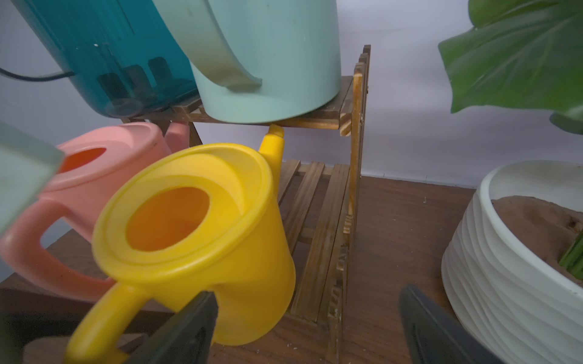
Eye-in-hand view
distance from fingertips to the mint green plastic watering can at pixel 262,48? approximately 12.7 centimetres
distance from fingertips to the pink watering can at pixel 110,153? approximately 19.2 centimetres
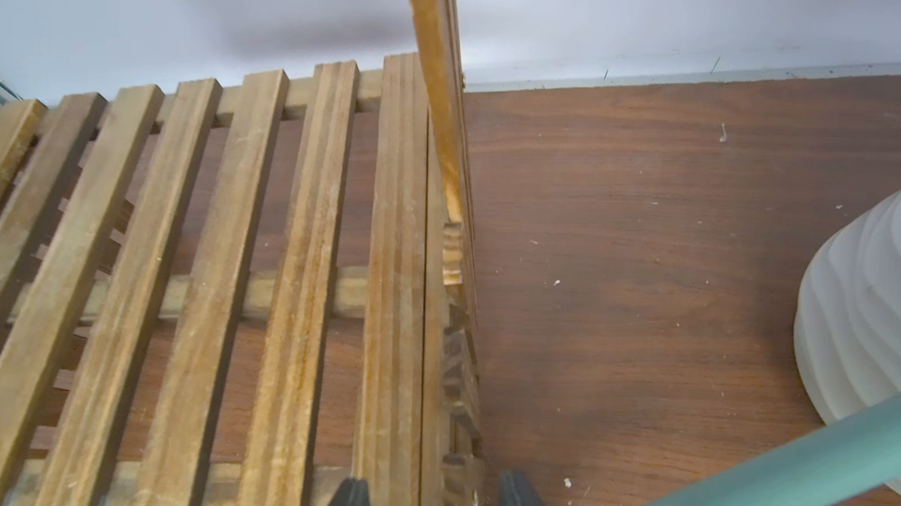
distance from fingertips to the white ribbed pot at pixel 875,334? approximately 24.6 centimetres
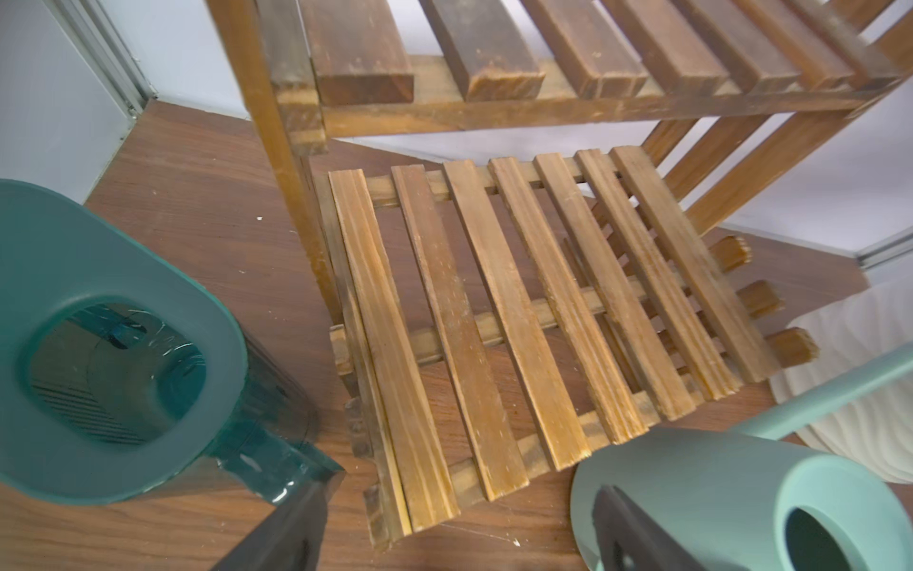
distance from fingertips to the teal watering can at pixel 762,504? approximately 20.9 centimetres
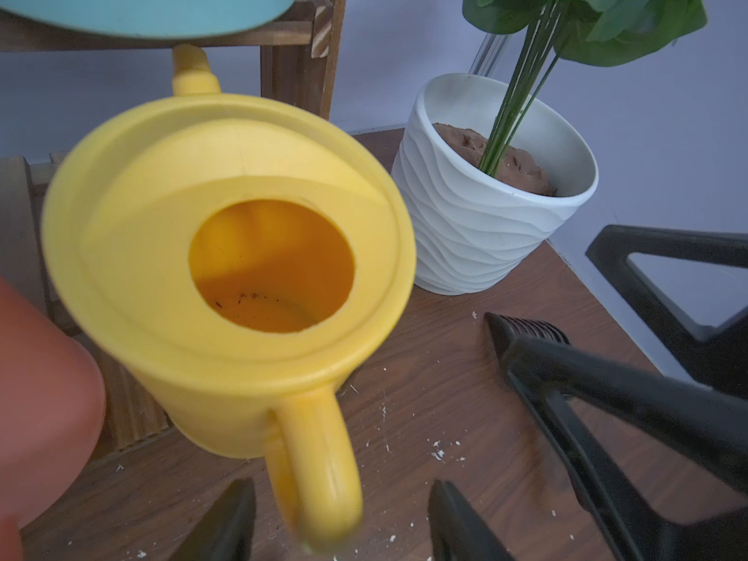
distance from fingertips to the white ribbed pot at pixel 480,223? approximately 28.1 centimetres
